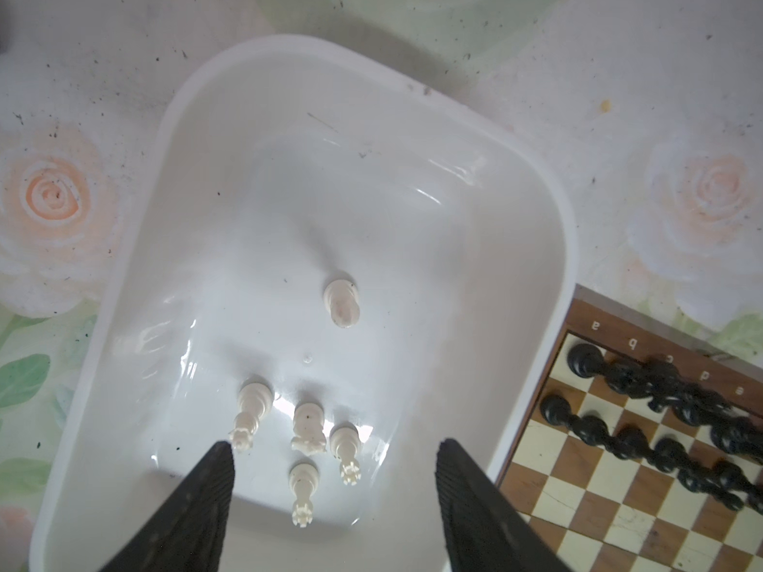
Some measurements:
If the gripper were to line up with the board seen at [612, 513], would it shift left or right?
right

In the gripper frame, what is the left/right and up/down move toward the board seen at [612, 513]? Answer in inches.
right by 6.6 and down by 4.8

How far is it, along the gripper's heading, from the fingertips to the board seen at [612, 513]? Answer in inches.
2.1

